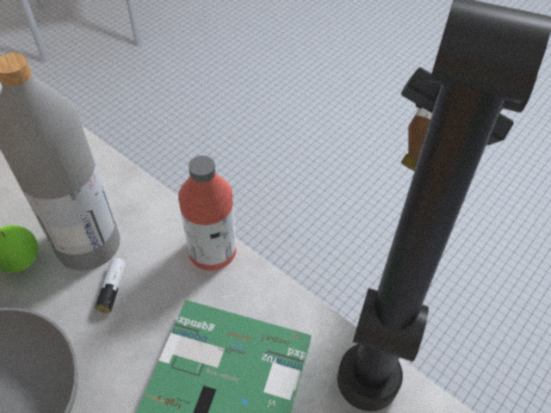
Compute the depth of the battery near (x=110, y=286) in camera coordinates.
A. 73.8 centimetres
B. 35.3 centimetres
A. 73.8 centimetres
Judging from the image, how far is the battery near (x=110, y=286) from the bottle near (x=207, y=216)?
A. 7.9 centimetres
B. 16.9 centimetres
B. 16.9 centimetres
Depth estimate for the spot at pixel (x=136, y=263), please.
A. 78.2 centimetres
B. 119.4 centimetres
A. 78.2 centimetres
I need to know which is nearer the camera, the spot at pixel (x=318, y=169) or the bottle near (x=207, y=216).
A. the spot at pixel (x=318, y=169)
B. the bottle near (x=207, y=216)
B. the bottle near (x=207, y=216)
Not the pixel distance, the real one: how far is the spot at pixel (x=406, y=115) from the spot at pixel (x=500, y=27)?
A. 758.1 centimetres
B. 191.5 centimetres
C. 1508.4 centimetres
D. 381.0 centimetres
B. 191.5 centimetres
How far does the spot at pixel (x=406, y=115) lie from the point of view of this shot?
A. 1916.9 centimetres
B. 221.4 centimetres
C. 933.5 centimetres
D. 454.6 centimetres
B. 221.4 centimetres
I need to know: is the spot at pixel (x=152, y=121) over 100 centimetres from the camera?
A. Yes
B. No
A. Yes
